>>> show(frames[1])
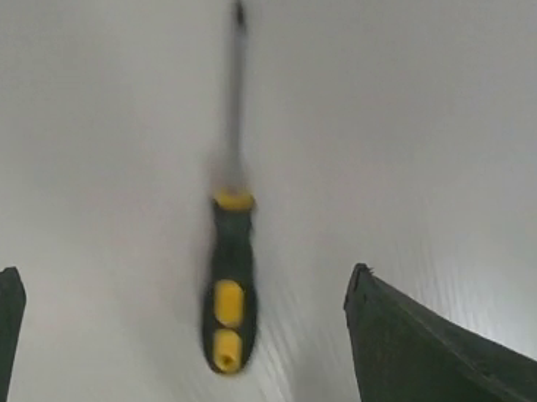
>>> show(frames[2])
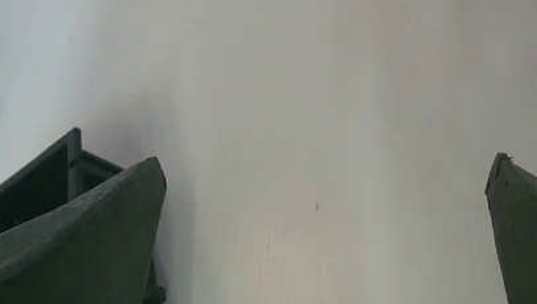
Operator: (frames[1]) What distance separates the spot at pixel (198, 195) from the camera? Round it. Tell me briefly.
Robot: That's 25 centimeters.
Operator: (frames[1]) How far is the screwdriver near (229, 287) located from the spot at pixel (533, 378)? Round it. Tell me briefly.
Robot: ~18 centimeters
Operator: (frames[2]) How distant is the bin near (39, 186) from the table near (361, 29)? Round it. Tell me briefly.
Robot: Around 28 centimeters, point to point.
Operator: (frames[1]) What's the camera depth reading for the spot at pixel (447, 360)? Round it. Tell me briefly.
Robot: Around 9 centimeters.
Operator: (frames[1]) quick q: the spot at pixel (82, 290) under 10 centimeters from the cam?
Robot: no
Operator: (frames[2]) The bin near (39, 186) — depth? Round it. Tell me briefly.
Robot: The bin near (39, 186) sits about 47 centimeters away.
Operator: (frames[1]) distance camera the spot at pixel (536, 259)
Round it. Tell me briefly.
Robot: That's 27 centimeters.
